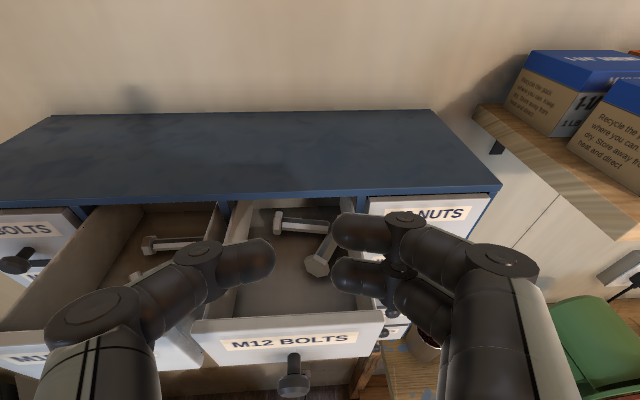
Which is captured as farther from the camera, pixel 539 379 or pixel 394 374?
pixel 394 374

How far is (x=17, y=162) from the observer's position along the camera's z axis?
0.701 feet

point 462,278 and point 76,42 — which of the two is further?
point 76,42

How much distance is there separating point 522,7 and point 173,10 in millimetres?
335

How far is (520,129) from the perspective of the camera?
25.5cm

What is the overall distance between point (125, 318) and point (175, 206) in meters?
0.208

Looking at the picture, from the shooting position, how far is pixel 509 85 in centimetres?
29.4

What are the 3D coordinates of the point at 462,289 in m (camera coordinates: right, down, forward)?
(0.037, 0.023, 0.065)

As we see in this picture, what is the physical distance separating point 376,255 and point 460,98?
220 millimetres

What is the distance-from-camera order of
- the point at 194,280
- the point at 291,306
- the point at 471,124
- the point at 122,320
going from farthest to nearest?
the point at 471,124, the point at 291,306, the point at 194,280, the point at 122,320

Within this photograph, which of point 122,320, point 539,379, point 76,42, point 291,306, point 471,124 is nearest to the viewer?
point 539,379

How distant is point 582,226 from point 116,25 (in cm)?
79.1

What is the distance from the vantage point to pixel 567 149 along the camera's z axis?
22.7 cm

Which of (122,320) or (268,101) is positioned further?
(268,101)

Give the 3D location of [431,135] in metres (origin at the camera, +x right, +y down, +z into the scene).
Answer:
(0.115, -0.067, 0.256)

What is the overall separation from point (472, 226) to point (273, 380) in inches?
51.84

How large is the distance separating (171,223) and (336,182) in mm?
172

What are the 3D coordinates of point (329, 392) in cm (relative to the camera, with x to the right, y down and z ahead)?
(5.0, 100.7, 129.5)

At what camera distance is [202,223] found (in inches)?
9.71

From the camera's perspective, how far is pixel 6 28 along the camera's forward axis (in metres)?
0.230

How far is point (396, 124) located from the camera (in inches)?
10.79

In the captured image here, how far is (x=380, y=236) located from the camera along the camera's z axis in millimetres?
96

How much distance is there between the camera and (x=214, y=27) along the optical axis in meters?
0.239
